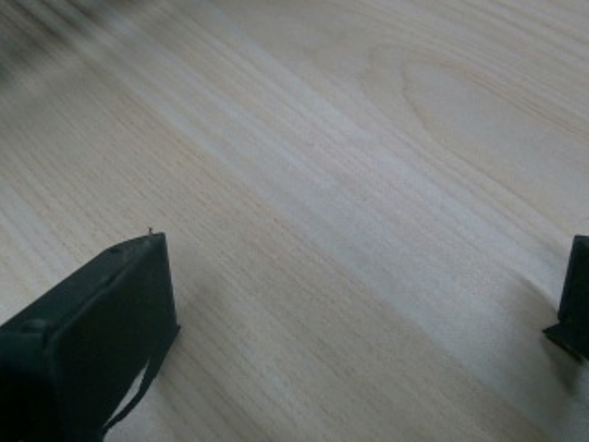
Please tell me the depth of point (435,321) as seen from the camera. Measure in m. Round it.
0.10 m.

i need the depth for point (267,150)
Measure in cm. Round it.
13 cm.

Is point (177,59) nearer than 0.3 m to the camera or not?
Yes.

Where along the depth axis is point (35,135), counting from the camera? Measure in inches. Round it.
6 in.

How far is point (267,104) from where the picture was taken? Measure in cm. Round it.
14 cm.

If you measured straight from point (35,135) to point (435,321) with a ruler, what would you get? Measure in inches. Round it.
6 in.

